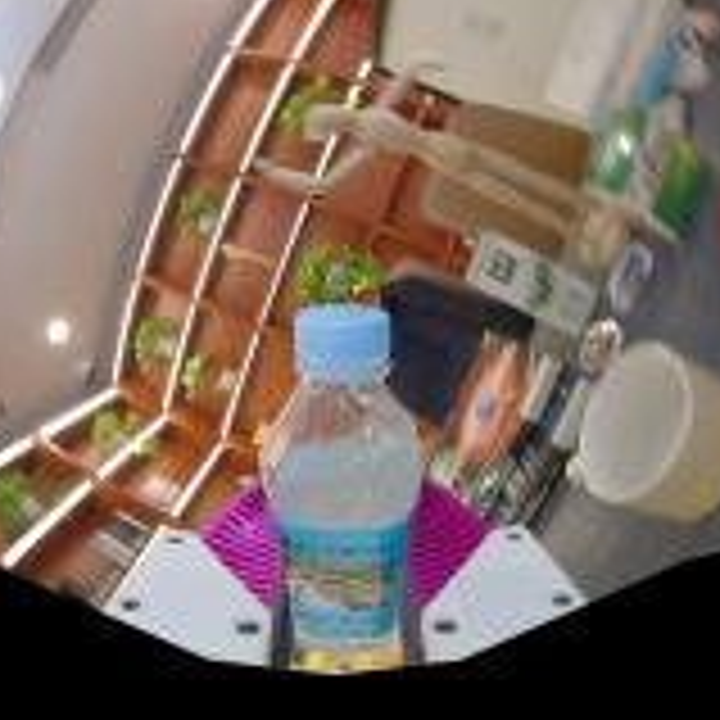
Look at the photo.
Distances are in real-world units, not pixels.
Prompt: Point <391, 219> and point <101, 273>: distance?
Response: 182 cm

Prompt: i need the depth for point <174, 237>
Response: 223 cm

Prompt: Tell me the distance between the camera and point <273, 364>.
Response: 249 cm

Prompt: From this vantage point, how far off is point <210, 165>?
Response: 203 cm

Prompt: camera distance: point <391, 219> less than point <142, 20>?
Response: no

